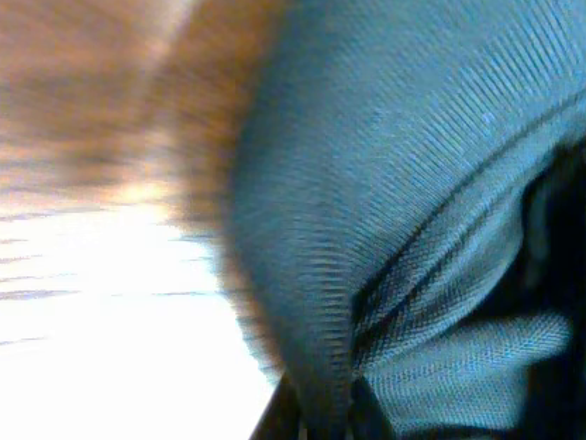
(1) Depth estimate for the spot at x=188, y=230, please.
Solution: Approximately 106 mm.
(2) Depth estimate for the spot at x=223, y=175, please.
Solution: Approximately 102 mm.
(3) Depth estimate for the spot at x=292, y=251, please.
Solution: Approximately 102 mm.
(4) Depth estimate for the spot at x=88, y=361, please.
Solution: Approximately 115 mm.
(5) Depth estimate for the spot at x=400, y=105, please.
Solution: Approximately 97 mm.
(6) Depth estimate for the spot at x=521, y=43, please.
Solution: Approximately 94 mm.
